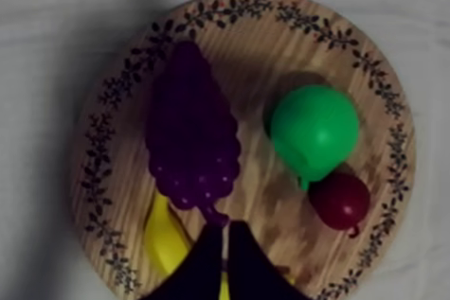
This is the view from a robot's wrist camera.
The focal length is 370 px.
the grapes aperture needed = 59 mm
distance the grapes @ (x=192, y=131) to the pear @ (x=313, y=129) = 79 mm
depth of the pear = 243 mm
